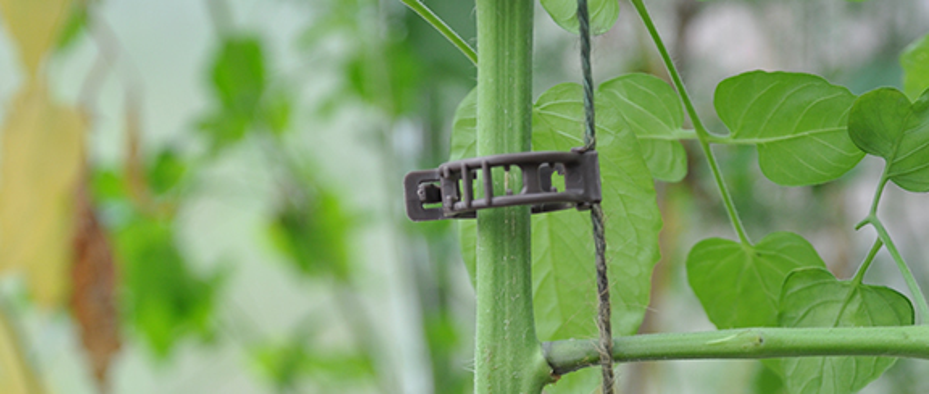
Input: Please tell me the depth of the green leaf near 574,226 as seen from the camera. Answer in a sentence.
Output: Seen from the camera, the green leaf near 574,226 lies at a depth of 0.193 metres.
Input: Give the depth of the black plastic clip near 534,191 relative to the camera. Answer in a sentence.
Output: The camera depth at the black plastic clip near 534,191 is 0.148 metres.
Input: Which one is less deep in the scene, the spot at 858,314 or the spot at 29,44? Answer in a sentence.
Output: Looking at the spot at 858,314 and the spot at 29,44, the camera sits closer to the spot at 858,314.
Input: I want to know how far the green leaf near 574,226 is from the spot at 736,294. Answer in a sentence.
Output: Measured in 3D, the distance from the green leaf near 574,226 to the spot at 736,294 is 0.049 metres.
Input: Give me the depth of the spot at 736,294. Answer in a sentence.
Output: The distance from the camera to the spot at 736,294 is 0.208 metres.
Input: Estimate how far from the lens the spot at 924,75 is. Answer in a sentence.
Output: The spot at 924,75 appears at a camera distance of 0.218 metres.
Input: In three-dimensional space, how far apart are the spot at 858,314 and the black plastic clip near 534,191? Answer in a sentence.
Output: The segment joining the spot at 858,314 and the black plastic clip near 534,191 has a length of 0.087 metres.
